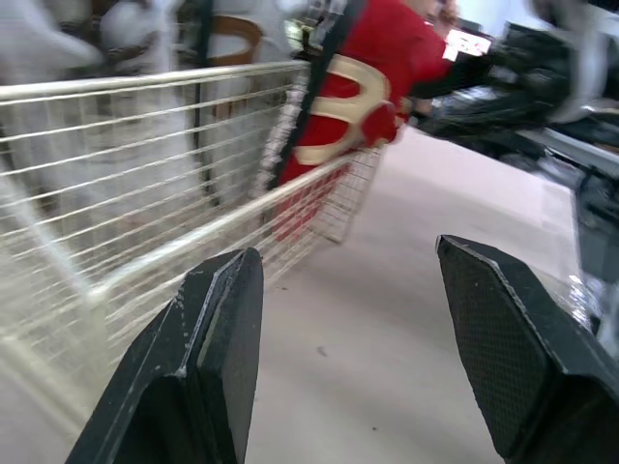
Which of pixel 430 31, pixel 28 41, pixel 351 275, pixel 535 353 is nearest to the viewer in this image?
pixel 535 353

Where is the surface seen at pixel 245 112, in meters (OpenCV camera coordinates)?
(-0.044, -0.077, 0.247)

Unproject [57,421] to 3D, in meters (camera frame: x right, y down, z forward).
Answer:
(-0.111, 0.083, 0.165)

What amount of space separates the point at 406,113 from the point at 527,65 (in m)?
0.083

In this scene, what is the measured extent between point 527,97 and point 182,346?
25.0 centimetres

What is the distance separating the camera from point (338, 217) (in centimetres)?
36.6

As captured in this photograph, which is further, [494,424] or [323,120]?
[323,120]

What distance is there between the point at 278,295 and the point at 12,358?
0.148m

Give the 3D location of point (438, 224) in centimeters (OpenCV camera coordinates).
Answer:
(13.4, -0.7, 40.7)

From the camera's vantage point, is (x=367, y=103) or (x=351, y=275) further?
(x=351, y=275)

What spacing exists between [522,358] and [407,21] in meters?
0.179

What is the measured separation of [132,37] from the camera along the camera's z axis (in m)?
0.149

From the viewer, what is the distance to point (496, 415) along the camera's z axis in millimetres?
71

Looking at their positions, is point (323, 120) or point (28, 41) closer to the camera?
point (28, 41)

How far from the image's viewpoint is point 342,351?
0.236 m

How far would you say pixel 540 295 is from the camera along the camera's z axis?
0.066 m

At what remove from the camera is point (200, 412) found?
59 mm

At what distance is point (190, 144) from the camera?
8.71 inches

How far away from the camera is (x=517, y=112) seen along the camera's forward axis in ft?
0.764

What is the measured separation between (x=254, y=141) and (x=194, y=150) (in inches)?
2.15

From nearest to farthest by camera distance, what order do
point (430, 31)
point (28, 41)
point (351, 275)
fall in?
point (28, 41) < point (430, 31) < point (351, 275)

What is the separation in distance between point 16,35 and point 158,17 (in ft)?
0.171

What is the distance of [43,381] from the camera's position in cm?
17.4
